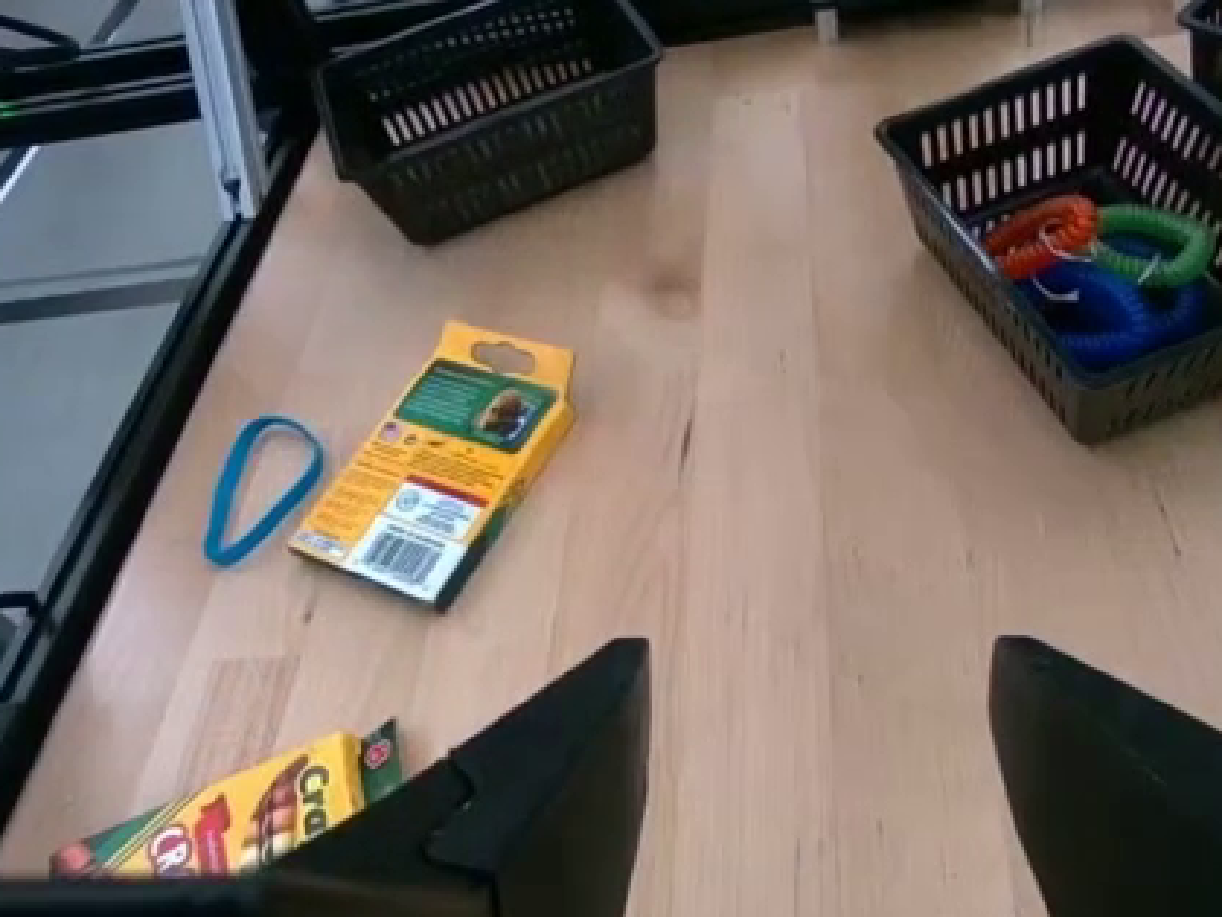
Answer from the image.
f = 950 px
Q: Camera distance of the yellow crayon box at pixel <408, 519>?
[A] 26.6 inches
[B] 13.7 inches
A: B
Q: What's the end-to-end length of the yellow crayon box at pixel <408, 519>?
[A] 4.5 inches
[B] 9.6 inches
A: A
